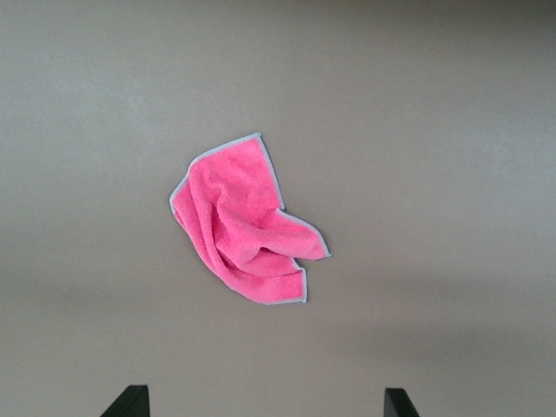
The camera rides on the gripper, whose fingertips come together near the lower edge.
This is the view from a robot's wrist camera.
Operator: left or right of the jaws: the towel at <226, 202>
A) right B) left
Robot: B
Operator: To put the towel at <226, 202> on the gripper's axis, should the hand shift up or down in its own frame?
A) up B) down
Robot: A
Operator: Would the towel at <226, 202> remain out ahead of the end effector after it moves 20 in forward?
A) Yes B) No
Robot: B
